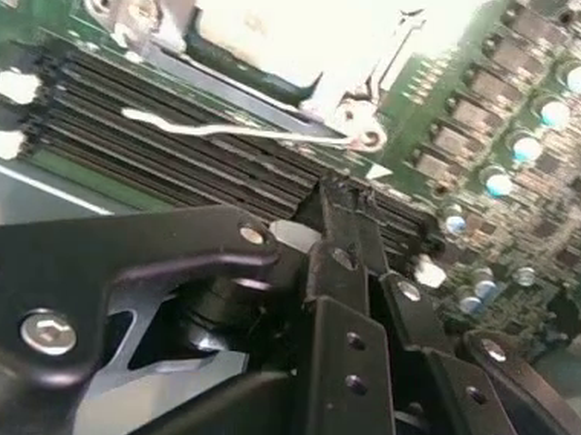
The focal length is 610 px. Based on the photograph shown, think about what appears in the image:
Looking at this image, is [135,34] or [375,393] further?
[135,34]

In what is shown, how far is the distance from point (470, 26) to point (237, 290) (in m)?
0.12

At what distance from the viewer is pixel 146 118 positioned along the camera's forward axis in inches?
7.92

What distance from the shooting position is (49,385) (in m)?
0.07

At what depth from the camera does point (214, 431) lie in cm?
7.2

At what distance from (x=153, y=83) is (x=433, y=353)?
0.14 meters

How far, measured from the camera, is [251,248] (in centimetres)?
10.7

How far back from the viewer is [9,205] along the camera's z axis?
204 millimetres

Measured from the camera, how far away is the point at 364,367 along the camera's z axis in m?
0.09

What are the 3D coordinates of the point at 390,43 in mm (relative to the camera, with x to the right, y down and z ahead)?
(30, -52, 183)

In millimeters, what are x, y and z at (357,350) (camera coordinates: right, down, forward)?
(10, 20, 89)

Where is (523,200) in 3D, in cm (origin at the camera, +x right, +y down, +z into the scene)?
(8.3, -0.6, 21.5)

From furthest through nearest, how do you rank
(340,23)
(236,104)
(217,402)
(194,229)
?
1. (236,104)
2. (340,23)
3. (194,229)
4. (217,402)

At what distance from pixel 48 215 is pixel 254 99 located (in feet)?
0.26

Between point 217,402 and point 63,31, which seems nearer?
point 217,402

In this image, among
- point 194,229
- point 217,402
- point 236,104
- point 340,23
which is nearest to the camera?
point 217,402

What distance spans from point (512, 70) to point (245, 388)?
0.472 ft

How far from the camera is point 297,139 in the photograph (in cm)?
20.5

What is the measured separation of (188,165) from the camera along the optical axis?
0.21 m

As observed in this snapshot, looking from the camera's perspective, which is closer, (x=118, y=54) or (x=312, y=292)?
(x=312, y=292)

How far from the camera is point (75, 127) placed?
202 millimetres

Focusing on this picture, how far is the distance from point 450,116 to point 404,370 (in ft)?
0.37

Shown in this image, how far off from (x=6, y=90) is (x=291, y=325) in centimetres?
12.7
